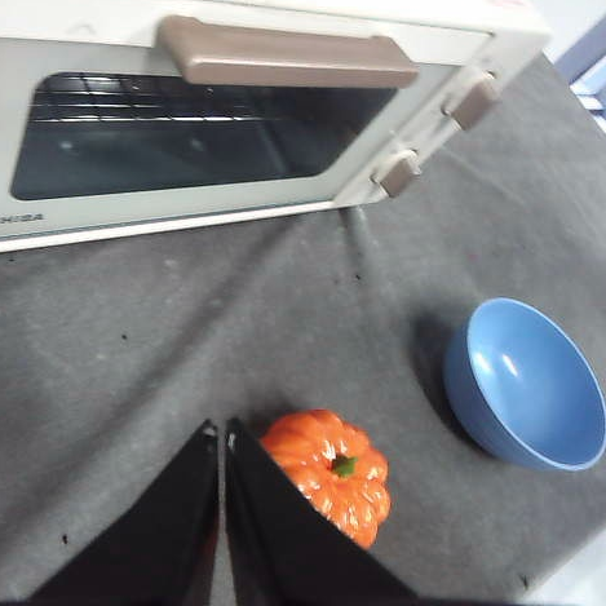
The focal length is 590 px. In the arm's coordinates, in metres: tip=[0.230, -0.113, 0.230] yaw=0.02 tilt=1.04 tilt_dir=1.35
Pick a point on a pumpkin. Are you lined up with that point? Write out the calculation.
Pumpkin: at (332, 474)
Where the gripper would land if lowered straight down: (62, 590)
Offset right in the image ≈ 0.137 m
Offset up in the image ≈ 0.060 m
Image right, in the arm's axes = (cos(yaw), sin(yaw)) = (cos(0.02), sin(0.02)) = (1.000, 0.020)
Image up, in the arm's axes = (-sin(yaw), cos(yaw)) = (-0.020, 1.000)
Move = offset right × image right + offset up × image up = 0.137 × (1.000, 0.020) + 0.060 × (-0.020, 1.000) = (0.136, 0.063) m
Target = tip + move = (0.230, -0.113) + (0.136, 0.063) = (0.366, -0.050) m
Length of the move = √(0.136² + 0.063²) = 0.150 m
Lined up (within 0.02 m)? 0.150 ≥ 0.02, so no
